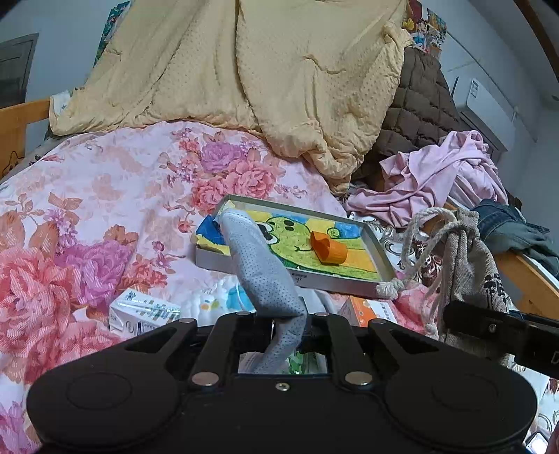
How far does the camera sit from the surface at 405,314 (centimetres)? 43.7 cm or so.
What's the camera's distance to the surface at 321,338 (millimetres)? 99 mm from the camera.
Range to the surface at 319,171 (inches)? Approximately 32.1 in.
